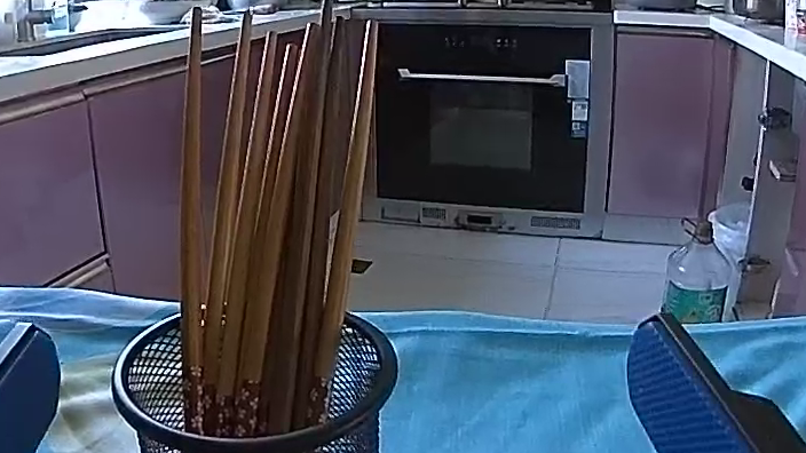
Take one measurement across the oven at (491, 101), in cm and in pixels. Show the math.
True size ≈ 77.0 cm
Opposite edges: (486, 229), (495, 10)
Size in the image = √((495 - 486)² + (229 - 10)²) = 219 px
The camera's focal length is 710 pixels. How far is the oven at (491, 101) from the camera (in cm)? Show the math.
Distance = focal length · true size / size in the image = 710 · 77.0 / 219 = 249.6 cm
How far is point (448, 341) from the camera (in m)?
0.383
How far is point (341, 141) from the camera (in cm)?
27.0
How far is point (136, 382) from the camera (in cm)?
21.5
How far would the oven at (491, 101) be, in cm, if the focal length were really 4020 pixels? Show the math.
Distance = focal length · true size / size in the image = 4020 · 77.0 / 219 = 1413.4 cm
